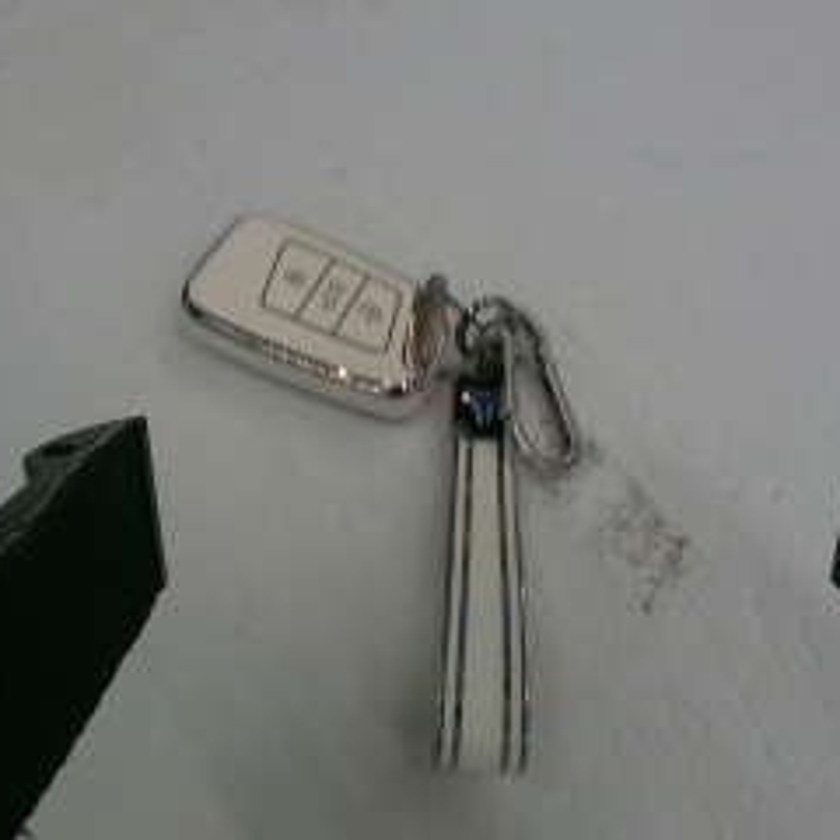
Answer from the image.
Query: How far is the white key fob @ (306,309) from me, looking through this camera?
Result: Close to 19 centimetres.
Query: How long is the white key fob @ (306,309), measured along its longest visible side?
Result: close to 6 centimetres
